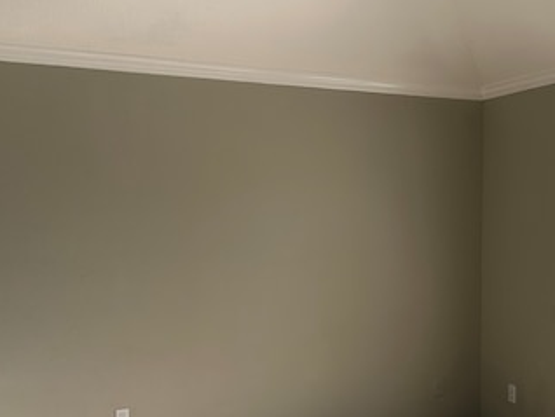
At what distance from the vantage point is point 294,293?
494 cm

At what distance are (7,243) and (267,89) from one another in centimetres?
175

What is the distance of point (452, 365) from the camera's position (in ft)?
17.4

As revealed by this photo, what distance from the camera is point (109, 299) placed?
4564 mm

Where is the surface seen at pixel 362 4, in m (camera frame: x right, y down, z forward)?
(0.50, -1.19, 4.54)

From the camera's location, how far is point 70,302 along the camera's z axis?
14.7 feet

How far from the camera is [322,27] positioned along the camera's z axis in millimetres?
4653

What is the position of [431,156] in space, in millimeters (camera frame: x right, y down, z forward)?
(1062, -360, 5272)

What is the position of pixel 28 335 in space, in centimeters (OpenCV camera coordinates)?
(-135, 70, 442)

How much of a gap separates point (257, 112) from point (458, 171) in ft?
4.88

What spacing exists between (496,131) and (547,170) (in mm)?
624

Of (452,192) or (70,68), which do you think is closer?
(70,68)

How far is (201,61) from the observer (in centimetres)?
470

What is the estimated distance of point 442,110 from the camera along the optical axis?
530 centimetres

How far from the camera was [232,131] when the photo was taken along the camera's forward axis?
481 cm

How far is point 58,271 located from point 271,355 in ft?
4.47

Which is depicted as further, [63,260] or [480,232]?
[480,232]

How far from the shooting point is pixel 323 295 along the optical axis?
5.00m

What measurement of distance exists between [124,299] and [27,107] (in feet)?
3.90

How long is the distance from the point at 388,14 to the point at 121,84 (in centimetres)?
162
